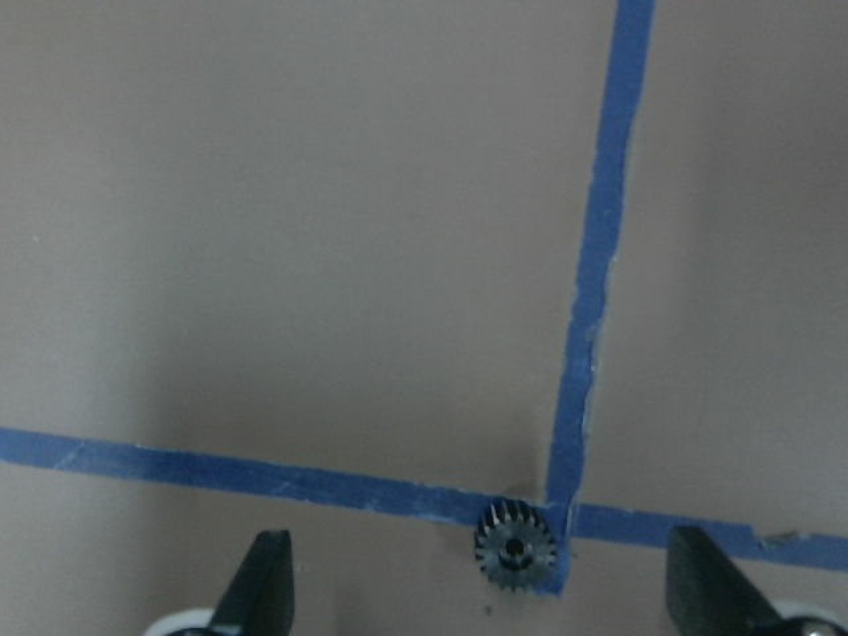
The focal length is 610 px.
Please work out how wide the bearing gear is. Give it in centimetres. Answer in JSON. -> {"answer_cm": 2.2}
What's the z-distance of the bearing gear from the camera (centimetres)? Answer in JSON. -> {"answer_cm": 16.9}
